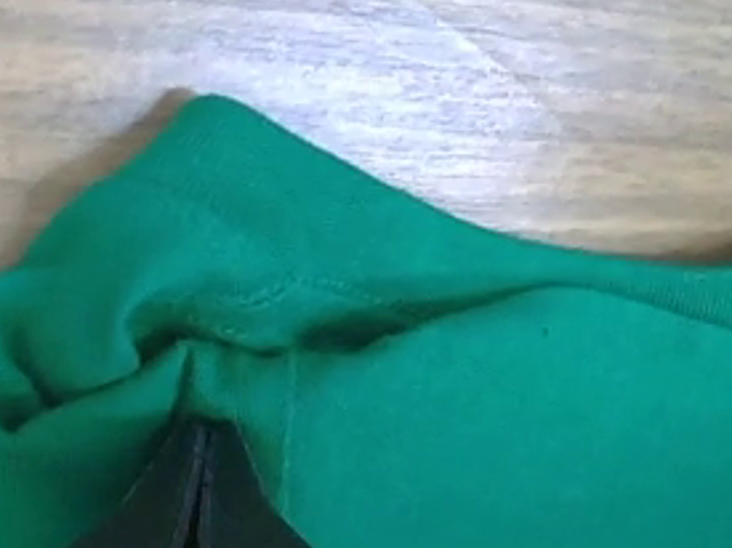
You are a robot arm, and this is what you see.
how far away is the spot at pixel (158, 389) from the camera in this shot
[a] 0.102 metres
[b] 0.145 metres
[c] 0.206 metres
b
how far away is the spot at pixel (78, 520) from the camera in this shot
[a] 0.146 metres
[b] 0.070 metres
a
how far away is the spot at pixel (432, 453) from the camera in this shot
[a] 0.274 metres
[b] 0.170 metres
b
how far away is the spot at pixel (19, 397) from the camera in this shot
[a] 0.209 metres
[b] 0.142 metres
b
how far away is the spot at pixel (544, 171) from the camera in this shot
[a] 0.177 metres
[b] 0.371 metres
a
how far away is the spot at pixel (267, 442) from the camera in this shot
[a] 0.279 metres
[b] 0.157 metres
b
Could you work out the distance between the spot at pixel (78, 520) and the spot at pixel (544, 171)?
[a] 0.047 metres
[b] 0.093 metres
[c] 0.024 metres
b
